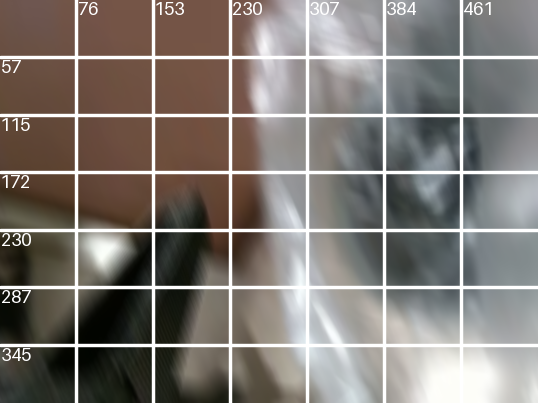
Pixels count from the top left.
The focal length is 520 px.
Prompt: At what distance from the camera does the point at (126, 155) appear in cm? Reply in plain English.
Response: Its depth is about 94.4 centimeters.

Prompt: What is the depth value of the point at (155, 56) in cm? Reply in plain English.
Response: I'd estimate 88.2 centimeters.

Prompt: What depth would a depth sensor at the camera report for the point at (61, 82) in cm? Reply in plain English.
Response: Close to 86.5 centimeters.

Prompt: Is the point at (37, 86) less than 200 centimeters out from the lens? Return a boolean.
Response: true

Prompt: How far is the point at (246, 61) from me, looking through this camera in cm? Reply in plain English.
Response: Maybe 92.4 centimeters.

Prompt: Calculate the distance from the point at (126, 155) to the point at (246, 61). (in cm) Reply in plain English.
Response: About 25.9 centimeters, straight-line.

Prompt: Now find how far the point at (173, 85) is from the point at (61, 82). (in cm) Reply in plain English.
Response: Straight line: 16.2 centimeters.

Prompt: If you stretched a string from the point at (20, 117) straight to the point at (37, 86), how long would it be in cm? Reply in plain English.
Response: Estimated: 5.7 centimeters.

